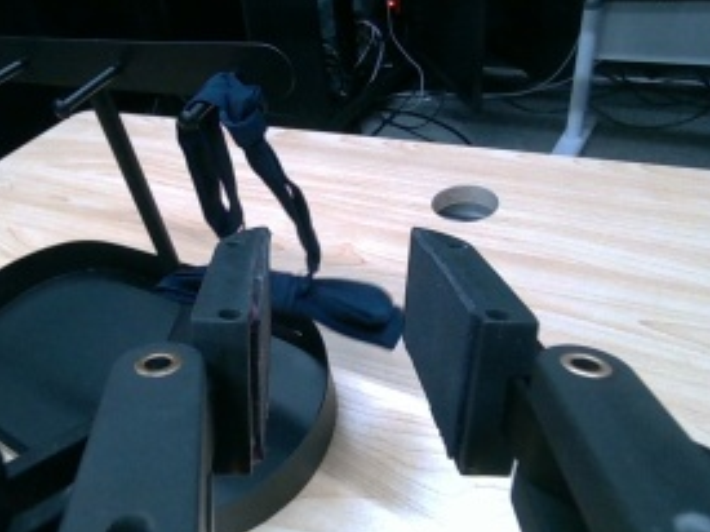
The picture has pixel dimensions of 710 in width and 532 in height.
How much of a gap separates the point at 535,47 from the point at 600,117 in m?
0.331

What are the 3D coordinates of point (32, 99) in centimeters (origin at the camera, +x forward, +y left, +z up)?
(120.7, 74.2, 38.4)

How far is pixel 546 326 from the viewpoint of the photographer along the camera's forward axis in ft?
1.120

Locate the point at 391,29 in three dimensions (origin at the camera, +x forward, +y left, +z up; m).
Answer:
(1.849, -0.115, 0.776)

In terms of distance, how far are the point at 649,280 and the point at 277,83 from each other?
26.2cm

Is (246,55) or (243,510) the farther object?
(243,510)

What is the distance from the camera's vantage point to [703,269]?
36.2cm

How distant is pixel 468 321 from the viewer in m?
0.077

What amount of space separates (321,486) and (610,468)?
243 millimetres

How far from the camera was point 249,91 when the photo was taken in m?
0.216

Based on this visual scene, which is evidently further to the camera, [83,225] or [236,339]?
[83,225]

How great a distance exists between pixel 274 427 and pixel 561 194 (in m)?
0.275

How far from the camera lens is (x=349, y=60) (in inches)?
71.08

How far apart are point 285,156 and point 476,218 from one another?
0.192 m

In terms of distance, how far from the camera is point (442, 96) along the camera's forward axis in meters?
1.962

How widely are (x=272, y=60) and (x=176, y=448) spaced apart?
7.67 inches

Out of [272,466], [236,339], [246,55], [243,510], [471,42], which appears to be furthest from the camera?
[471,42]

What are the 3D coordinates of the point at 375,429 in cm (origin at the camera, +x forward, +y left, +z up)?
(30.0, -1.0, -8.6)

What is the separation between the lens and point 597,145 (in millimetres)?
1615

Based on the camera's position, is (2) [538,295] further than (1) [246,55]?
Yes

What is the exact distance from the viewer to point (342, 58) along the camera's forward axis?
176.7cm

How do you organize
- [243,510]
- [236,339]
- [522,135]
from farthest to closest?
[522,135] → [243,510] → [236,339]

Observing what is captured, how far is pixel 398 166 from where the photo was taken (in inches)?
19.61
